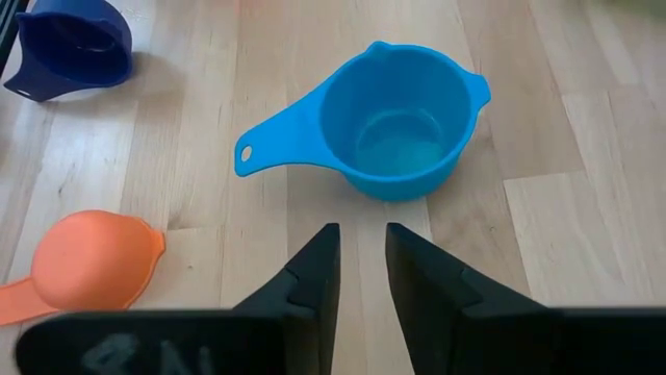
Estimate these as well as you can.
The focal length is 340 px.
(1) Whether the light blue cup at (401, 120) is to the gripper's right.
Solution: Yes.
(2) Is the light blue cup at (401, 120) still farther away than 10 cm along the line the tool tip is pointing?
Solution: Yes.
